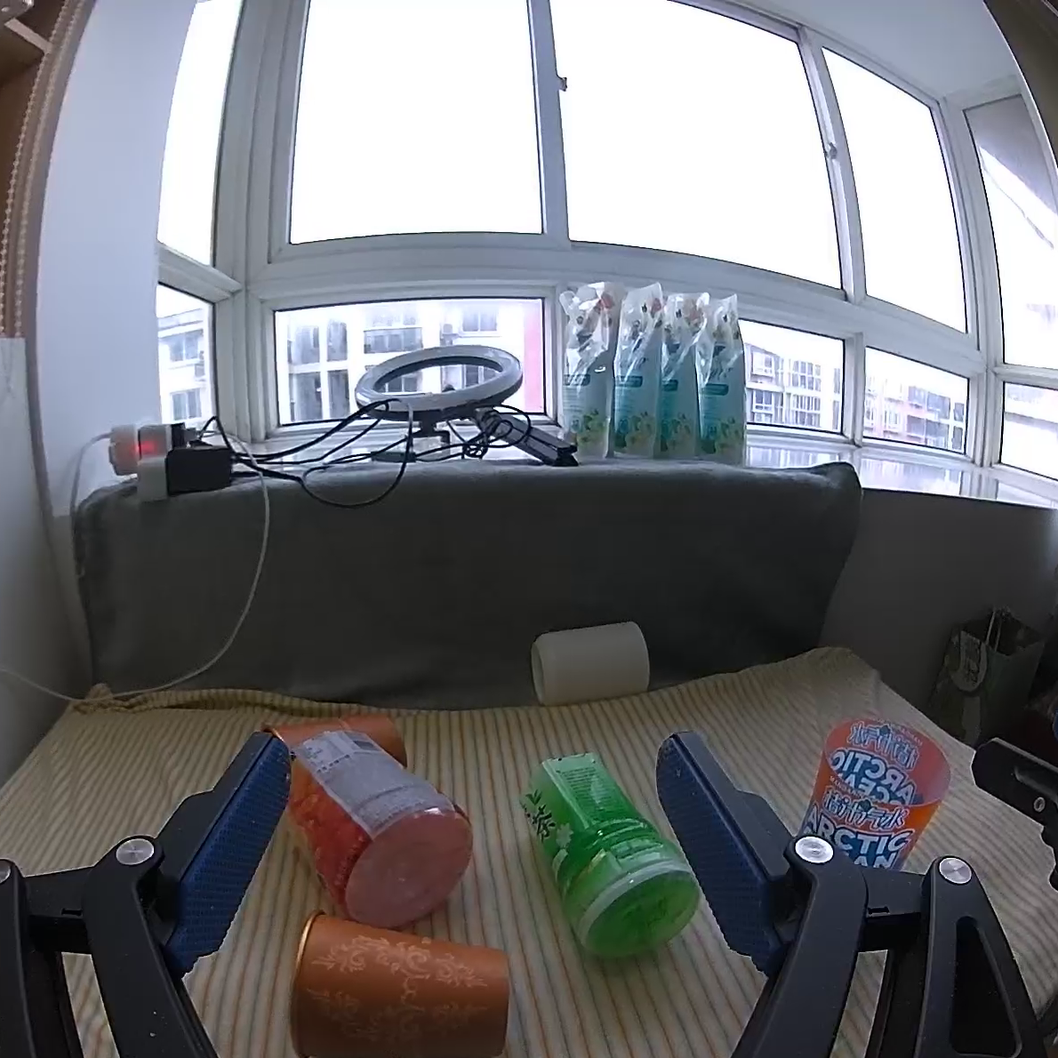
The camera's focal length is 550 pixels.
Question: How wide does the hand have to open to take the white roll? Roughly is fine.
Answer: 7 cm.

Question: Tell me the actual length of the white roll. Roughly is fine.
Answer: 11 cm.

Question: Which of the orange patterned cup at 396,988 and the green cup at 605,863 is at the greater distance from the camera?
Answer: The green cup.

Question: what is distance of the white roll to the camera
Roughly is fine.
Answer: 48 cm.

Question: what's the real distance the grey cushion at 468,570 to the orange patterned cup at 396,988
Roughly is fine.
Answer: 37 cm.

